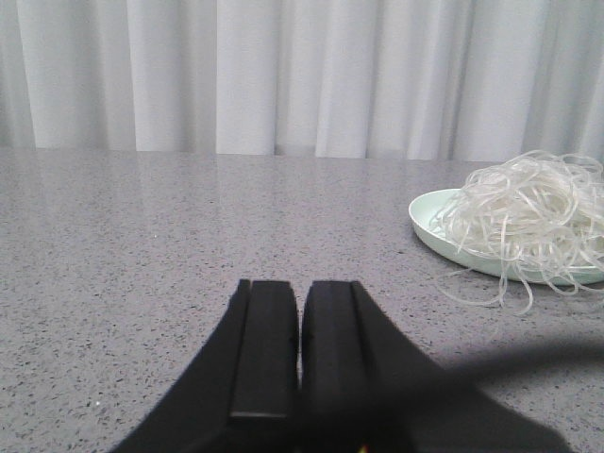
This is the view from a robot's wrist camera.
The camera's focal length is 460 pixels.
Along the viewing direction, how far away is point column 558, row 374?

25.4cm.

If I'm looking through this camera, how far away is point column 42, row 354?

25.7cm.

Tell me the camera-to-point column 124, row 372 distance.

24.5cm.

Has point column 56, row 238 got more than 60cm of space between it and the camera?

No.

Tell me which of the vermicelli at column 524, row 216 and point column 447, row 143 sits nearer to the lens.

The vermicelli at column 524, row 216.

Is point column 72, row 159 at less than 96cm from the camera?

Yes.

